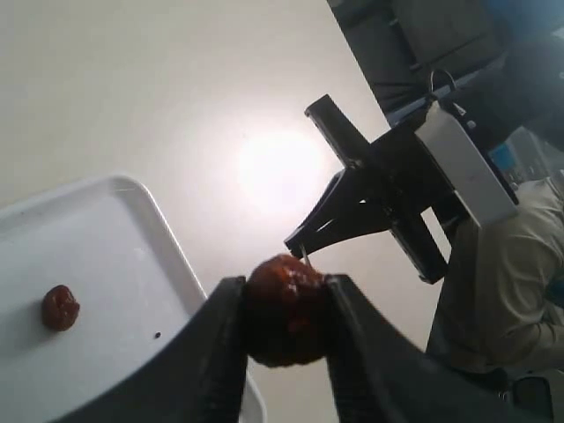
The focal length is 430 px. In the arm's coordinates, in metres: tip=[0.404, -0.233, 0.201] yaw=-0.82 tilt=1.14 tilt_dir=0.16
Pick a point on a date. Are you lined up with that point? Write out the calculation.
Date: at (286, 321)
Going straight down, the gripper lands at: (286, 307)
Offset right in the image ≈ -0.010 m
Offset up in the image ≈ -0.006 m
Image right, in the arm's axes = (cos(yaw), sin(yaw)) = (cos(-0.82), sin(-0.82)) = (0.682, -0.731)
Image up, in the arm's axes = (-sin(yaw), cos(yaw)) = (0.731, 0.682)
Move = offset right · image right + offset up · image up = -0.010 · (0.682, -0.731) + (-0.006) · (0.731, 0.682) = (-0.011, 0.003) m
Target = tip + move = (0.404, -0.233) + (-0.011, 0.003) = (0.393, -0.230) m
Length of the move = √((-0.011)² + 0.003²) = 0.011 m
Lined up (within 0.02 m)? 0.011 < 0.02, so yes
